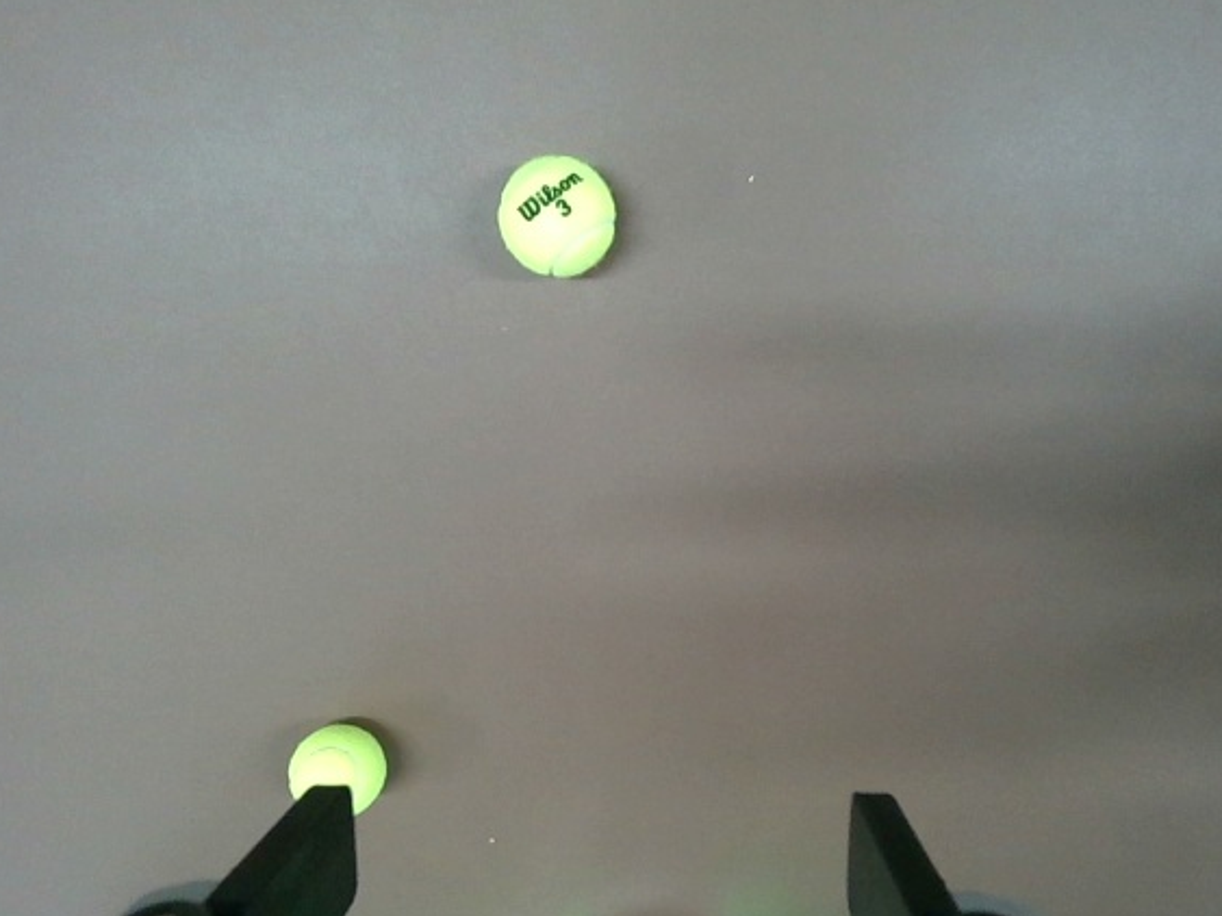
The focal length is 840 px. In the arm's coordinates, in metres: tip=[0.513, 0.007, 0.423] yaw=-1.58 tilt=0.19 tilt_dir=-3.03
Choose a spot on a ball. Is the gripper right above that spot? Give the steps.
Ball: pixel (554, 202)
Spot straight below the gripper: (625, 442)
Offset right in the image ≈ -0.034 m
Offset up in the image ≈ 0.150 m
Image right, in the arm's axes = (cos(yaw), sin(yaw)) = (cos(-1.58), sin(-1.58)) = (-0.009, -1.000)
Image up, in the arm's axes = (-sin(yaw), cos(yaw)) = (1.000, -0.009)
Move = offset right × image right + offset up × image up = -0.034 × (-0.009, -1.000) + 0.150 × (1.000, -0.009) = (0.150, 0.033) m
Goal = tip + move = (0.513, 0.007) + (0.150, 0.033) = (0.663, 0.040) m
Length of the move = √(0.150² + 0.033²) = 0.154 m
Lined up (within 0.02 m)? 0.154 ≥ 0.02, so no
